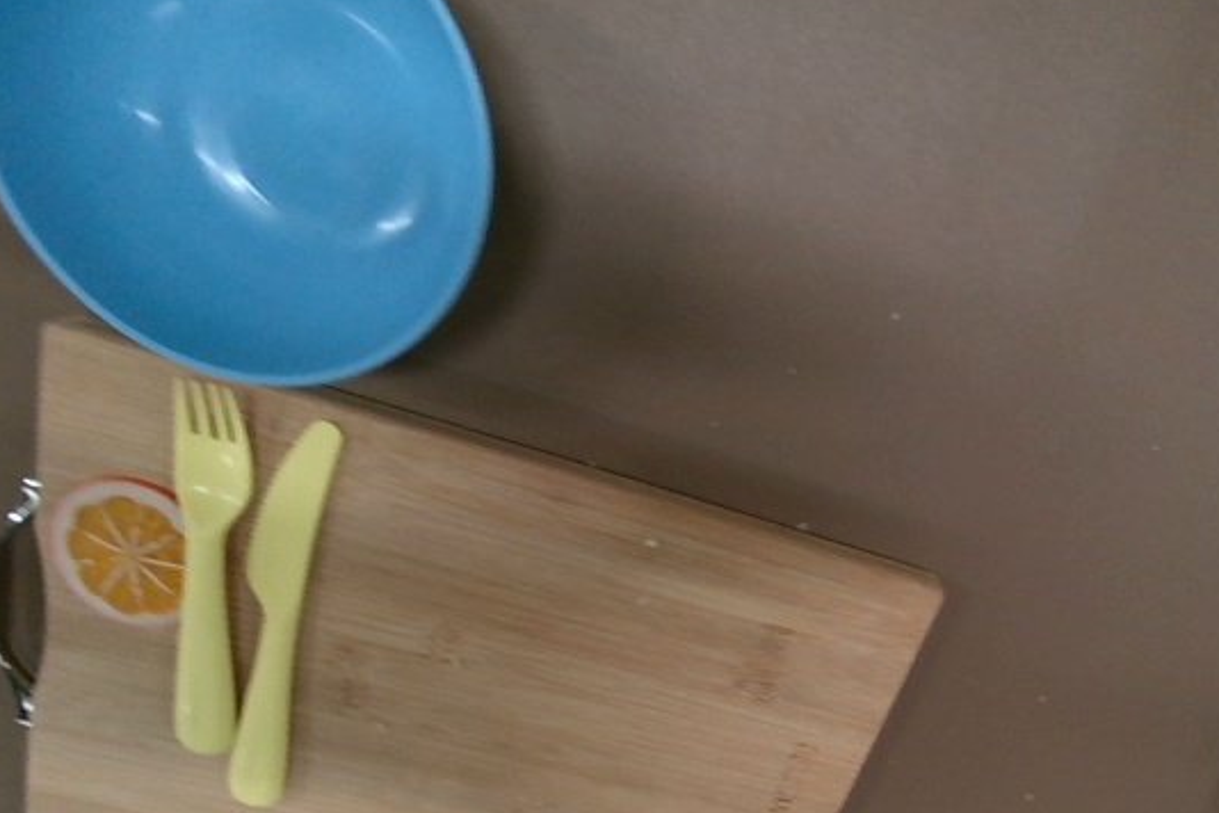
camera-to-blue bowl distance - 27 cm.
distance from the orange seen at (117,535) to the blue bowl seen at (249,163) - 14 cm.
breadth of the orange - 5 cm.
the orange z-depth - 32 cm.
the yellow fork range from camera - 31 cm.
